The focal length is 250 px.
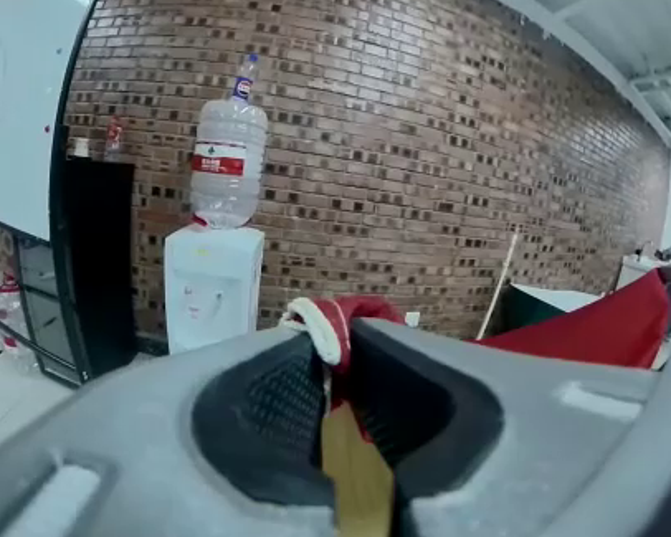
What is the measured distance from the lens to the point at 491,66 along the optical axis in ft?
3.256

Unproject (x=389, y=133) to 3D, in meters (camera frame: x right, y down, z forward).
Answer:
(0.263, -0.642, 1.062)

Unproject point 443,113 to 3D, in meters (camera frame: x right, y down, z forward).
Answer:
(0.574, -0.781, 1.061)

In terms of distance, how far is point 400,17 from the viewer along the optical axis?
32.89 inches

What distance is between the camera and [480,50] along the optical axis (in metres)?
0.947

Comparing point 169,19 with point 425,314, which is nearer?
point 169,19

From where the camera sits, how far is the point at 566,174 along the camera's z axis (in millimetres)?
1338

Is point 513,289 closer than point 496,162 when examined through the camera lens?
No

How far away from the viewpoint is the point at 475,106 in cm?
107.0

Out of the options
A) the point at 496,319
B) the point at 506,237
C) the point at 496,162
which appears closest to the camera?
the point at 496,162

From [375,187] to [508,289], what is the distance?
1163mm

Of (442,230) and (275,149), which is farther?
(442,230)

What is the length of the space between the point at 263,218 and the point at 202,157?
17.95 inches

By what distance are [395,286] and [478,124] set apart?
1.023m

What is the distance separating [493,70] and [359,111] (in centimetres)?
91.3

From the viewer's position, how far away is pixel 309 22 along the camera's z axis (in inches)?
31.52

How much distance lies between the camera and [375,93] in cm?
98.0

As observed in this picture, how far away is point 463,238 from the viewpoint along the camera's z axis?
134.0 cm

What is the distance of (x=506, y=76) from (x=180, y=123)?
1.840 meters

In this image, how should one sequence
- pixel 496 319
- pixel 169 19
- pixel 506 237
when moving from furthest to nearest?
pixel 496 319, pixel 506 237, pixel 169 19

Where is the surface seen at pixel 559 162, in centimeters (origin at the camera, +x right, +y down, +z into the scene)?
(159.5, -64.5, 129.4)

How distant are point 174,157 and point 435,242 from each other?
1.389m

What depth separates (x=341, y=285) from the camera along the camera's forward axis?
4.305 feet
